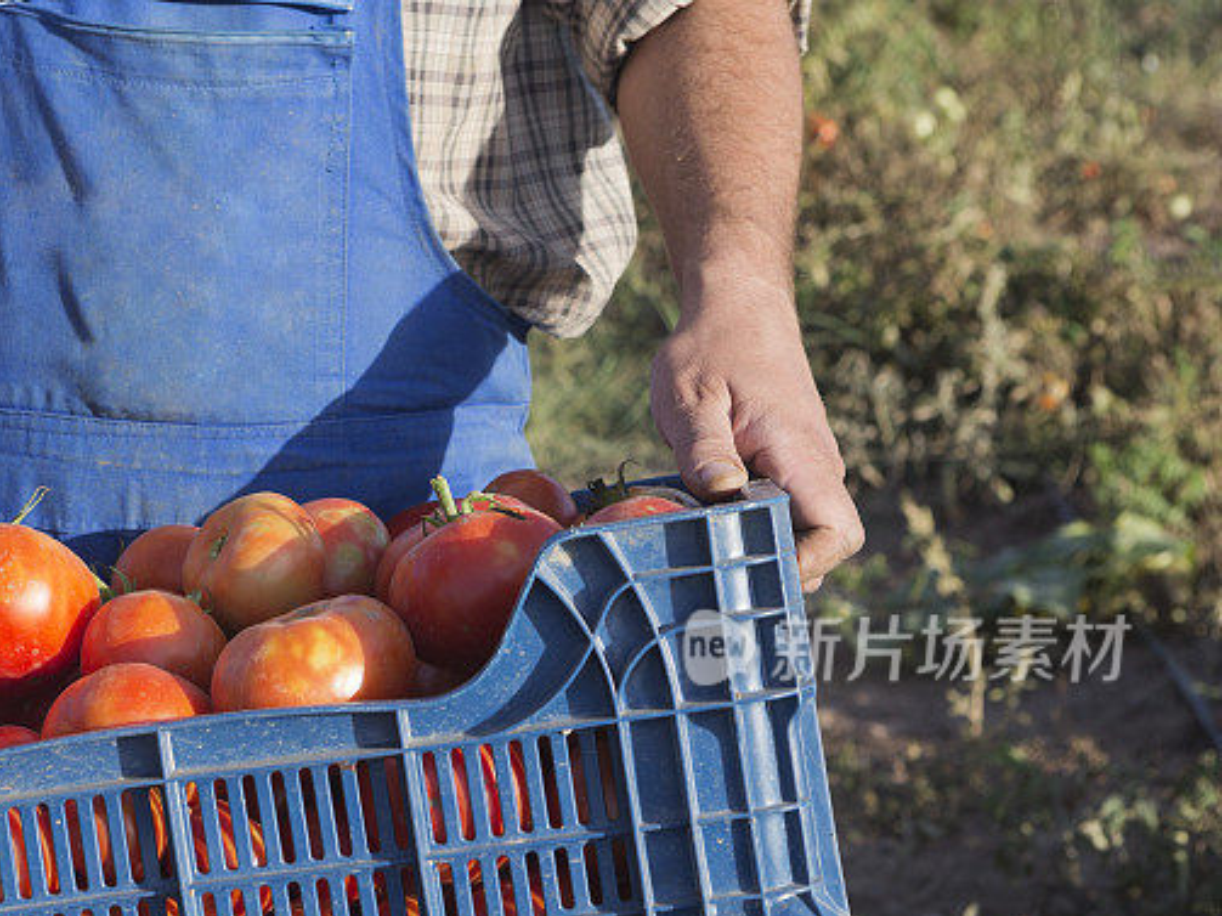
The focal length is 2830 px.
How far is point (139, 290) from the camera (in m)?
1.410
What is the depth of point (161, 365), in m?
1.409
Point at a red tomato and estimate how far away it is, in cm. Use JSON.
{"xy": [317, 657], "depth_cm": 117.9}
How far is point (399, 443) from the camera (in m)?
1.442
